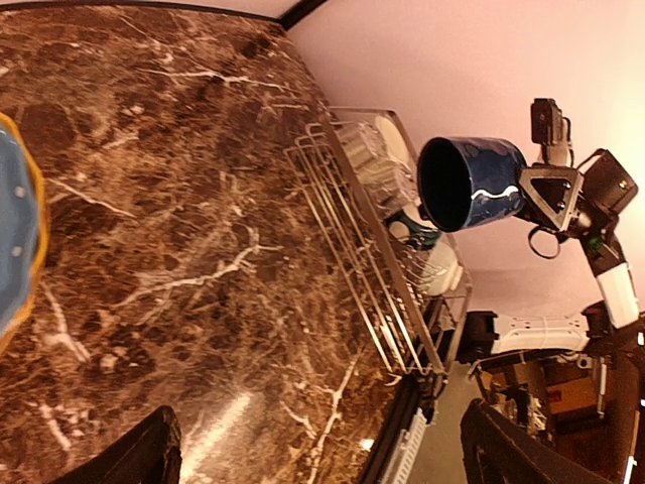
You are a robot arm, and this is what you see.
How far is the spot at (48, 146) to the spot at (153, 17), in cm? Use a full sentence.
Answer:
Measured point to point, the spot at (48, 146) and the spot at (153, 17) are 26 cm apart.
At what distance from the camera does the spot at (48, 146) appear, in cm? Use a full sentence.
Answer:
The spot at (48, 146) is at a depth of 23 cm.
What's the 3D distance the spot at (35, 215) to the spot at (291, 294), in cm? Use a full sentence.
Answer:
Between the spot at (35, 215) and the spot at (291, 294), the distance is 30 cm.
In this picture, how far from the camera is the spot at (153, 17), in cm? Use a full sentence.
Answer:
The estimated depth of the spot at (153, 17) from the camera is 37 cm.
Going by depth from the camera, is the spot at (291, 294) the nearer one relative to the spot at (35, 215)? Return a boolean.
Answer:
false
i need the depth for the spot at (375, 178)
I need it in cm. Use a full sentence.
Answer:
The estimated depth of the spot at (375, 178) from the camera is 53 cm.
